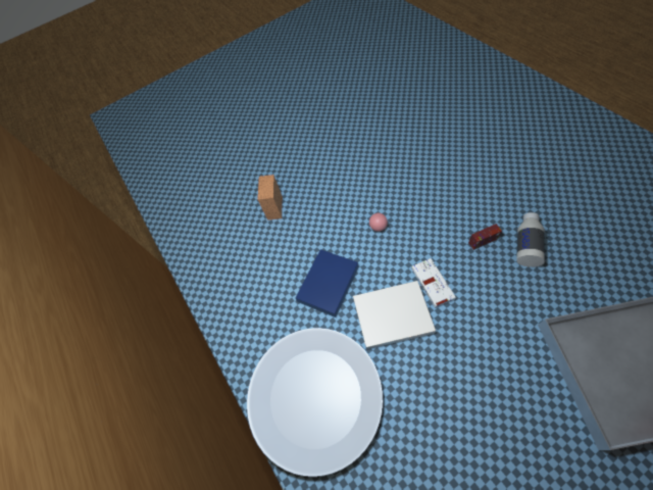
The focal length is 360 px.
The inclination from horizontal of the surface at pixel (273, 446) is 28 deg.
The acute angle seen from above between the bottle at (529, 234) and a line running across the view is 74 deg.
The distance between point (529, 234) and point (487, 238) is 3 inches.
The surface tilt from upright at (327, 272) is 90 deg.
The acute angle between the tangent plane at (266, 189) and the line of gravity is 90 deg.
